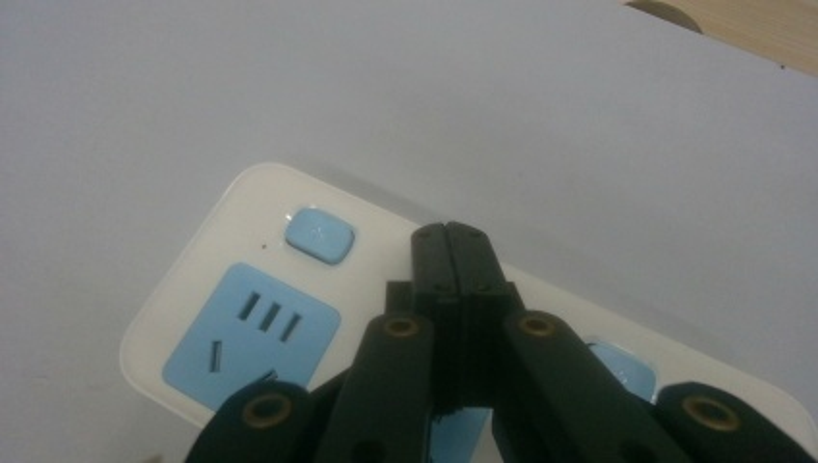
Prompt: For the shortest reach from an image edge to the power strip, should the arm enter from the right or left edge?
Response: left

Prompt: To slide the power strip away from the centre of the photo, which side of it should you push on, right or left?
Response: right

